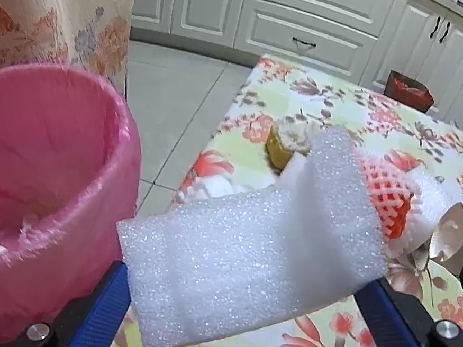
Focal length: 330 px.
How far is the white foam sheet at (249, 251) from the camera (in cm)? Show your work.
Physical size ≈ 5.1 cm
Endpoints: (228, 196), (276, 322)
Apparent size = √((276 − 228)² + (322 − 196)²) = 135 px
Depth = focal length × physical size ÷ apparent size = 330 × 5.1 ÷ 135 = 12.5 cm
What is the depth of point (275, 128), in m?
0.35
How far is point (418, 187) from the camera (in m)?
0.24
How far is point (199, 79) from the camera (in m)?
1.62
